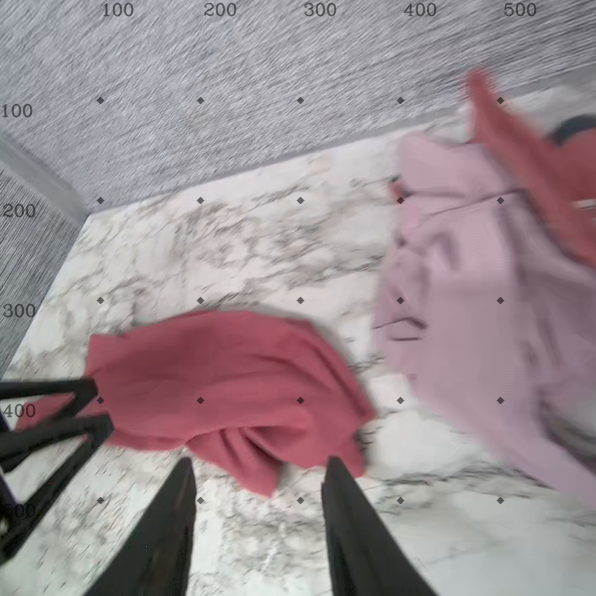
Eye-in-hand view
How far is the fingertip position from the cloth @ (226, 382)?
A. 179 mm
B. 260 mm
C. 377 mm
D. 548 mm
B.
